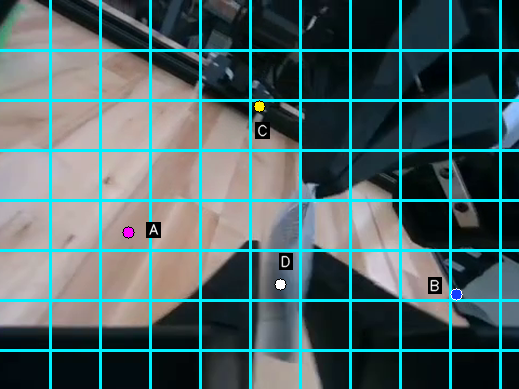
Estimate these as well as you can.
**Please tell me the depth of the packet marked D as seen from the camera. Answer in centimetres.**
8.9 cm

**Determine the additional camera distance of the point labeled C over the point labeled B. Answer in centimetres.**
11.2 cm

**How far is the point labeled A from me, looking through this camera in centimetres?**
26.0 cm

